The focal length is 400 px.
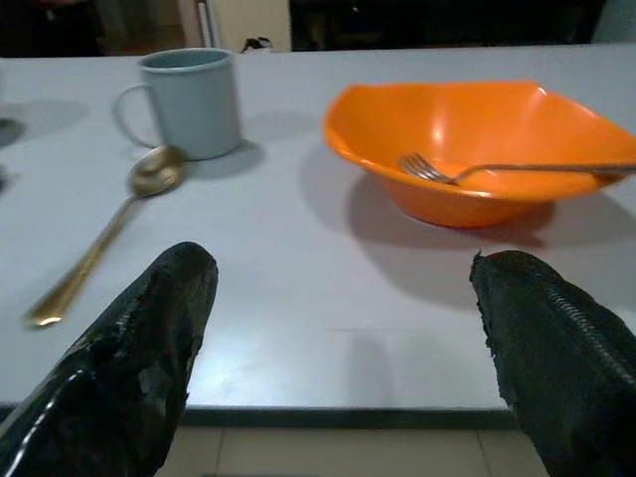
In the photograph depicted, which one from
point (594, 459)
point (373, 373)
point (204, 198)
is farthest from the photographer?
point (204, 198)

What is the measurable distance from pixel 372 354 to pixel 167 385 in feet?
0.419

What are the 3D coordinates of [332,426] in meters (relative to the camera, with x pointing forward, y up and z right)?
(0.163, -0.077, 0.006)

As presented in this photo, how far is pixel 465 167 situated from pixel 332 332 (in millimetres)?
189

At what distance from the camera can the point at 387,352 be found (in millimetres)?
184

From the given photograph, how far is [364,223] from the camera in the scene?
26.7cm

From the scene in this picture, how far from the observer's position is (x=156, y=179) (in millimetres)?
320

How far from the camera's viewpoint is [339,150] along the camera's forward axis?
9.32 inches

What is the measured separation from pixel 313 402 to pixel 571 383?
0.395ft

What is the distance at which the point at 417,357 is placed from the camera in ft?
0.595

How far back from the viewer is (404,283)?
0.719ft

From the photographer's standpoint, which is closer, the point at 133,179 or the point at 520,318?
the point at 520,318

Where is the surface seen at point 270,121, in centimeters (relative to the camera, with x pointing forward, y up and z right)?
(43.3, 12.3, -5.1)

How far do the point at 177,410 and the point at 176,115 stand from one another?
12.12 inches

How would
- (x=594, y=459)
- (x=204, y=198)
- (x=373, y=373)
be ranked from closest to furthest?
1. (x=594, y=459)
2. (x=373, y=373)
3. (x=204, y=198)

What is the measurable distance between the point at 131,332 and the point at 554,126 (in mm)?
308

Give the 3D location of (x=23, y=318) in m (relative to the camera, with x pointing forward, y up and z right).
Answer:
(0.215, -0.044, -0.158)

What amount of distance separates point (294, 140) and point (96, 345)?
34.3 centimetres

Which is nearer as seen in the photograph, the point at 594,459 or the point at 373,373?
the point at 594,459

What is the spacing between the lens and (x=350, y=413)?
16.3cm

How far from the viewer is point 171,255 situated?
0.089 metres

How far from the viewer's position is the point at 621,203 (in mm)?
271
